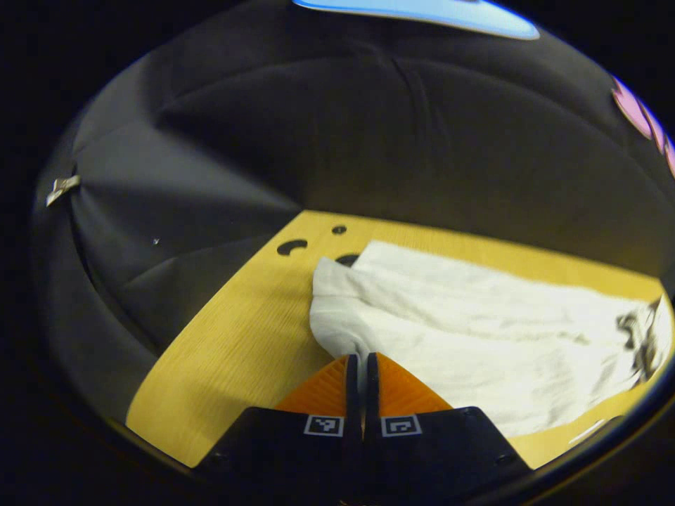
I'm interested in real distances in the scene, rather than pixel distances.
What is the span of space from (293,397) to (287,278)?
0.625 ft

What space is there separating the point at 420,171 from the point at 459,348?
22.9 cm

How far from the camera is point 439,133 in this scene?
0.640 ft

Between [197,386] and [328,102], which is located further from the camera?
[328,102]

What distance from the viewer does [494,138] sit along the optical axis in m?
0.168

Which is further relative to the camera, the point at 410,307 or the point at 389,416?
the point at 410,307

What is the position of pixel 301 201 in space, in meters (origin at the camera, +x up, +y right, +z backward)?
(0.098, -0.061, -0.365)

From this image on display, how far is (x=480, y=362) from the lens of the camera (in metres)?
0.141

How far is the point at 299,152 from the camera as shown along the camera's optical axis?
27.5cm

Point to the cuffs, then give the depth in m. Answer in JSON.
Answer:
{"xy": [292, 246], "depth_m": 0.321}

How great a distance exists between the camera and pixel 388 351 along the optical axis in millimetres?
164

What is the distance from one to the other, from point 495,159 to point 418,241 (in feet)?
0.555

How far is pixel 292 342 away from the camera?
19.2cm

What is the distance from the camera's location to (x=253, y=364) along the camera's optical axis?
17.3 centimetres

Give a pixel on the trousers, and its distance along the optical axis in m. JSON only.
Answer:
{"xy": [477, 337], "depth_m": 0.164}

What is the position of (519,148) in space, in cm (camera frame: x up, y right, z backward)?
(13.6, 19.8, -16.2)

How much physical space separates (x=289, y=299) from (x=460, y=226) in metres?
0.264

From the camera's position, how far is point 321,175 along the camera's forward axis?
303 mm

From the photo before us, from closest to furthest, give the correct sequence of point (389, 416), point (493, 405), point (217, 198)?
point (389, 416)
point (493, 405)
point (217, 198)
